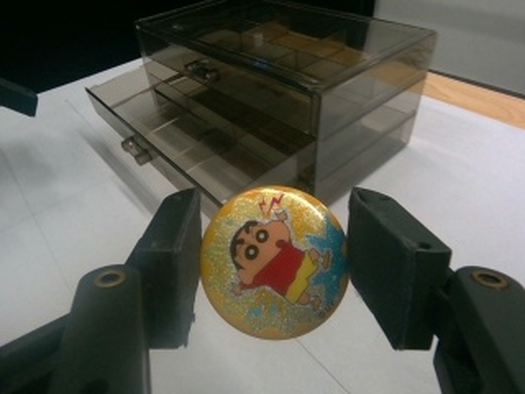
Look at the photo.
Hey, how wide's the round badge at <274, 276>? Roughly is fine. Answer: 35 mm.
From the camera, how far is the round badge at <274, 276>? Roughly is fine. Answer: 84 mm.
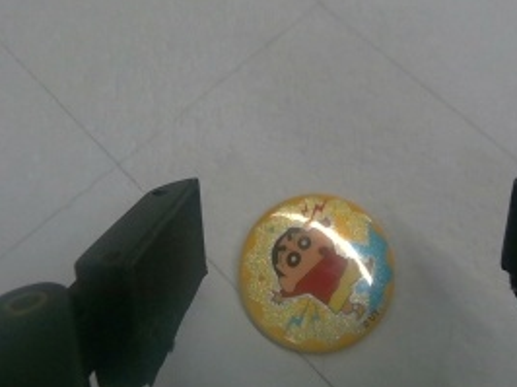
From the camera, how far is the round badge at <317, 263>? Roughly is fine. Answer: 120 mm.
